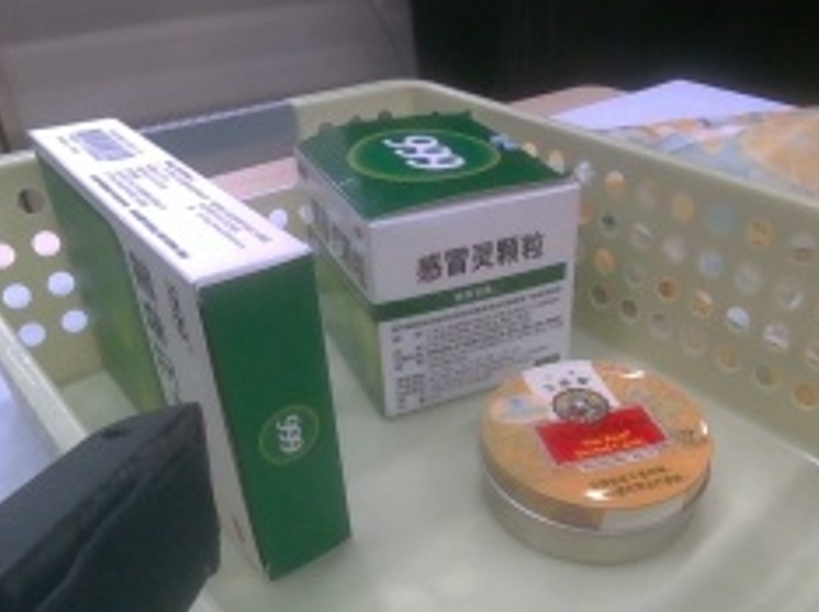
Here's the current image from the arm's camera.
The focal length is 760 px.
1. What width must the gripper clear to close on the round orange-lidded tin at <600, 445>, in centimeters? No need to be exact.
6 centimetres
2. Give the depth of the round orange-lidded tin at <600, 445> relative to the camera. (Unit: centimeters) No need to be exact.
23 centimetres
